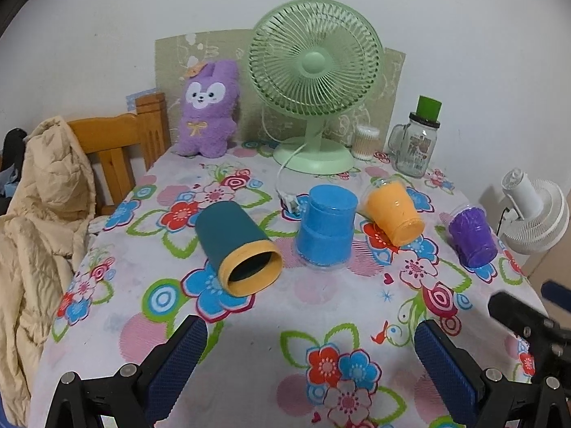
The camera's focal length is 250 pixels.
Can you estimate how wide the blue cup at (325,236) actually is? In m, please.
Probably around 0.058 m.
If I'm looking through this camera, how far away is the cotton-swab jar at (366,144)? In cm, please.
That's 53.4 cm.
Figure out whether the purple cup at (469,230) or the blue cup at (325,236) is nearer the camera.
The blue cup is closer.
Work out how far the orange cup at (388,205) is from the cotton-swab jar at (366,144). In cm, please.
27.8 cm
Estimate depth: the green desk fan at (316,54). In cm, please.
Somewhere near 28.3 cm.
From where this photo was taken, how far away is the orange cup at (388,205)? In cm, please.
Maybe 32.2 cm.
